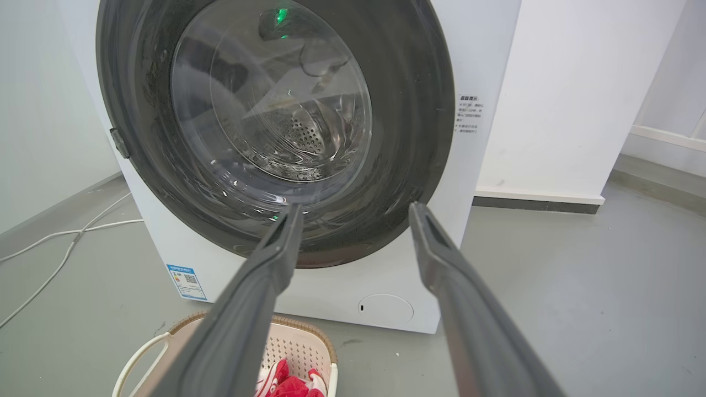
How far from the surface at (281, 135) is the surface at (583, 58)? Around 36.3 in, point to point.
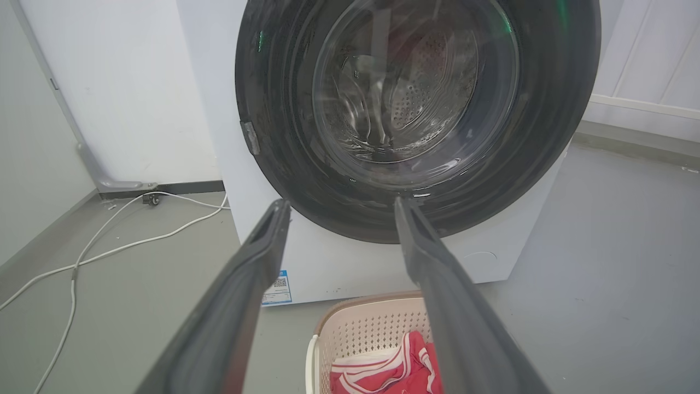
How far from the surface at (497, 68) is the surface at (192, 166)? Around 43.4 in, point to point.
